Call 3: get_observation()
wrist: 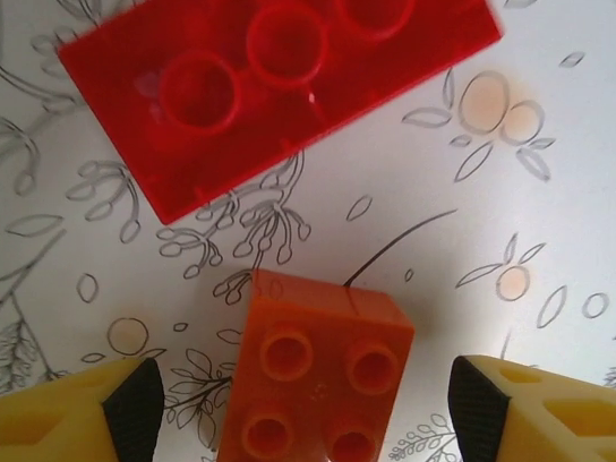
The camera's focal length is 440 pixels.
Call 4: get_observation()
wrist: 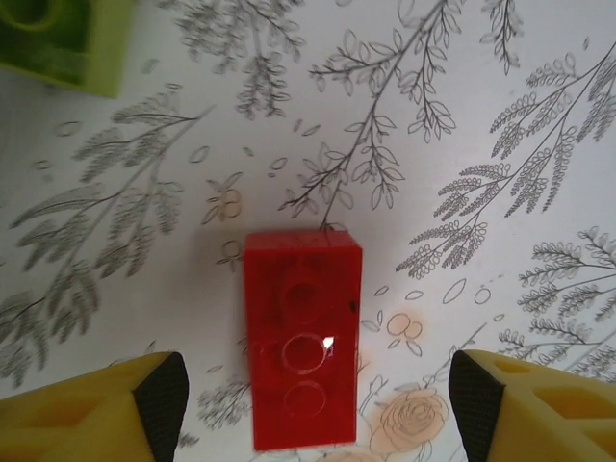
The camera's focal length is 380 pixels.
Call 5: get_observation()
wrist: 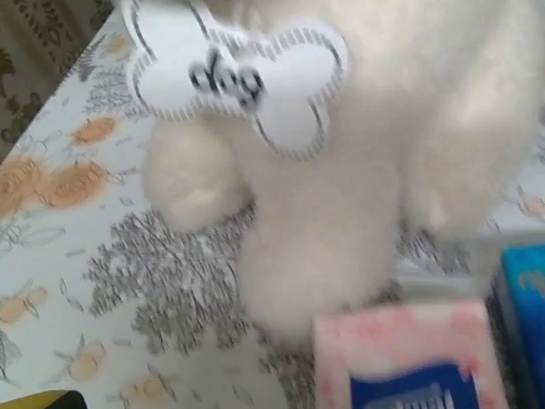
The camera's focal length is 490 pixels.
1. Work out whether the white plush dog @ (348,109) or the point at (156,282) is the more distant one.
point at (156,282)
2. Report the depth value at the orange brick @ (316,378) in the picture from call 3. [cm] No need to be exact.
8
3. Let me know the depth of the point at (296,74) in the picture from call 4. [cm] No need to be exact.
11
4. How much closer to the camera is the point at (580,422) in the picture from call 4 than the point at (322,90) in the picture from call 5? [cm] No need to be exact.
6
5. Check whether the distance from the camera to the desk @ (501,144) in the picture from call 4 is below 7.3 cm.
no
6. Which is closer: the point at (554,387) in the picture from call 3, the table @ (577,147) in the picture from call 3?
point at (554,387) in the picture from call 3
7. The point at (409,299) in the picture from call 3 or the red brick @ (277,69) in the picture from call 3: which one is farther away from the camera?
point at (409,299) in the picture from call 3
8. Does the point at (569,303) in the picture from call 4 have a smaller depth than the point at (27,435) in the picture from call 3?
no
